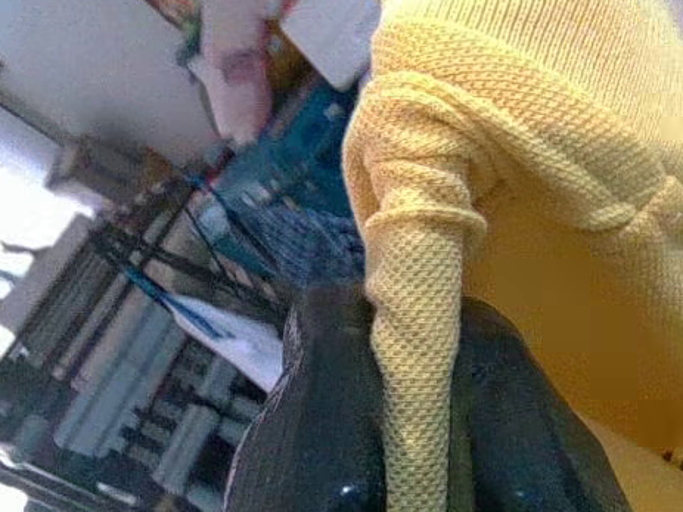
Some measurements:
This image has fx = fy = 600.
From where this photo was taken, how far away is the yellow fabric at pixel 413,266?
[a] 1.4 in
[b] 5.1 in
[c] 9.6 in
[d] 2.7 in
[d]

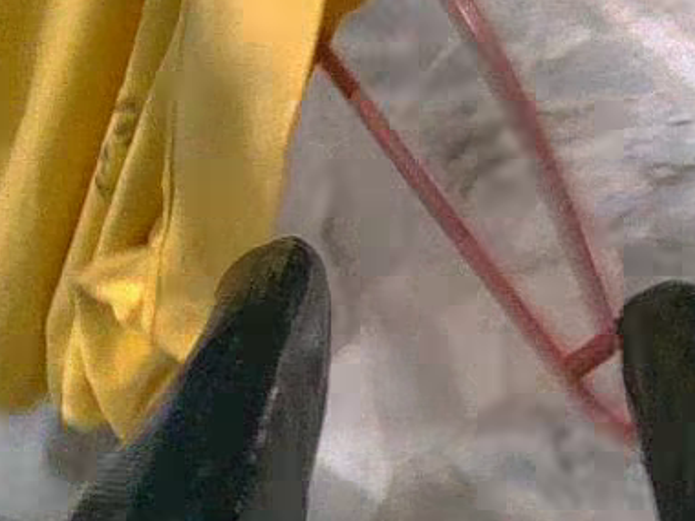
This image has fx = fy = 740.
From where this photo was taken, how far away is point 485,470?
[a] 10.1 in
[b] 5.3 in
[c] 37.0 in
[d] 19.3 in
[c]

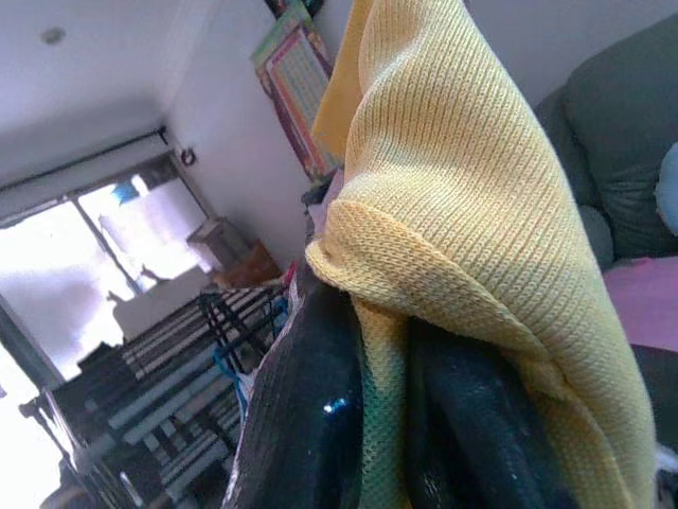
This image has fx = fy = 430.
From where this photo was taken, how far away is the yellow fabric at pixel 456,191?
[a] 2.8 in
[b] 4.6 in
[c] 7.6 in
[a]

